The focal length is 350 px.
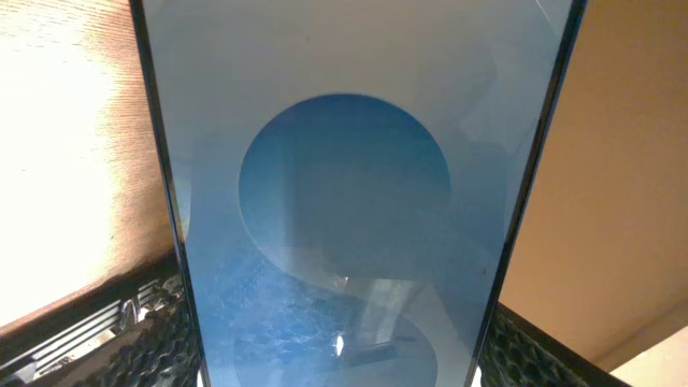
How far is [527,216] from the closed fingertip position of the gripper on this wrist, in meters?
0.826

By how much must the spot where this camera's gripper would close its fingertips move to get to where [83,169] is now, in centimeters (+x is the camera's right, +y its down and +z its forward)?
(-18.1, -5.1, 14.6)

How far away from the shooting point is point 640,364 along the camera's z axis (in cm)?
76.8

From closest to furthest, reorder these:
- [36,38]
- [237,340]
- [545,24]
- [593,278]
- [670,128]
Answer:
[545,24] → [237,340] → [36,38] → [670,128] → [593,278]

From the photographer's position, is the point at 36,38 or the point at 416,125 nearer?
the point at 416,125

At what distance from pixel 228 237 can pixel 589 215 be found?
87.6 centimetres

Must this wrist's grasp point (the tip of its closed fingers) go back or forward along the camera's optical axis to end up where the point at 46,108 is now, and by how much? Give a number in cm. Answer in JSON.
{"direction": "forward", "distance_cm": 9.8}

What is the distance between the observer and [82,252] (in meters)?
0.298

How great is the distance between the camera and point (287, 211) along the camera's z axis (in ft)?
0.252

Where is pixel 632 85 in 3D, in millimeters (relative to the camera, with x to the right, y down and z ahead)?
(575, -217, 690)

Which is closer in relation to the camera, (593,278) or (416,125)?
(416,125)

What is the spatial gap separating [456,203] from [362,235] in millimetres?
22

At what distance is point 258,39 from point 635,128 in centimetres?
88.0

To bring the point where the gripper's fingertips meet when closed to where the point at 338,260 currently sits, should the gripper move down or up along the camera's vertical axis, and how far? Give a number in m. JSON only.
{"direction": "up", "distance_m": 0.018}

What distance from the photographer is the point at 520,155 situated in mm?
73

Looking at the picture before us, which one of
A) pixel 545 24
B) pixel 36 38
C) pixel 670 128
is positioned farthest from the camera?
pixel 670 128

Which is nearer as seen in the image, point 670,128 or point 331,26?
point 331,26

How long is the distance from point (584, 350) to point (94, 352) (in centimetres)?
102.0

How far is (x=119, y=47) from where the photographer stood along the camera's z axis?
0.204 meters

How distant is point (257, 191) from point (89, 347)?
1.315 feet

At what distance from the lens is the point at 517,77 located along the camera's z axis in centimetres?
6.7

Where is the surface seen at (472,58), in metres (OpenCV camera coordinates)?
(0.024, -0.026, 0.066)

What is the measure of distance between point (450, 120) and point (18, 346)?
40.2cm

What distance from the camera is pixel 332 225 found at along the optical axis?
78 mm

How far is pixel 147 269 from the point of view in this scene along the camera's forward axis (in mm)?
411

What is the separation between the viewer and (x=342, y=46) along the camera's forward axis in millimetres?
65

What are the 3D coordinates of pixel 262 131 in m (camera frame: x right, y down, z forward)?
(-0.017, -0.013, 0.070)
